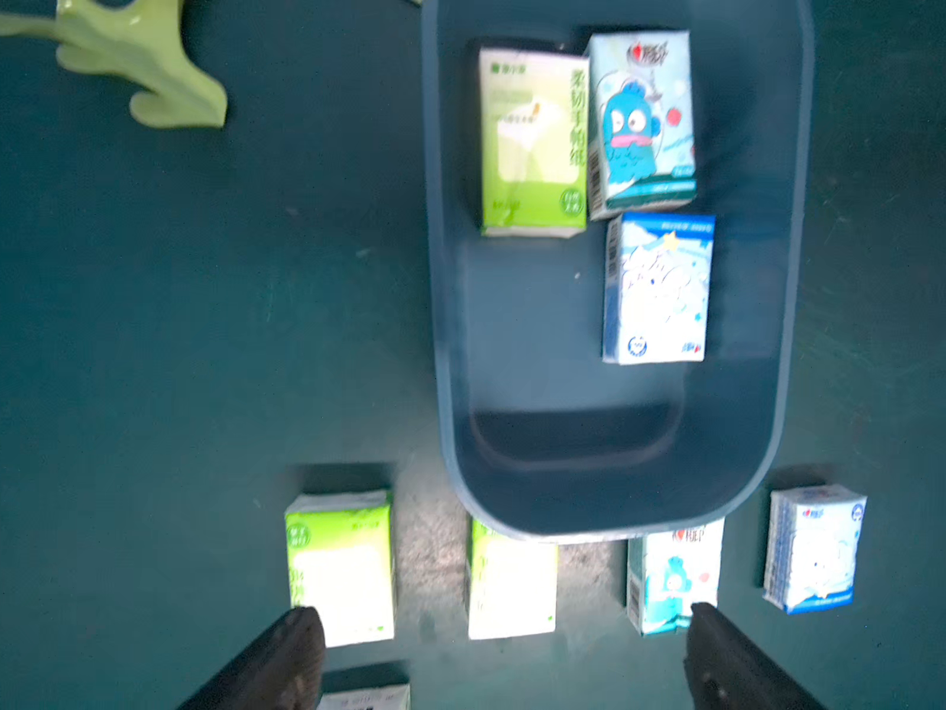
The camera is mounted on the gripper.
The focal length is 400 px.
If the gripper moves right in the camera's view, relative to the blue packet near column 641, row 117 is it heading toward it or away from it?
Toward it.
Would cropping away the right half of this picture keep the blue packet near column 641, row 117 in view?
No.
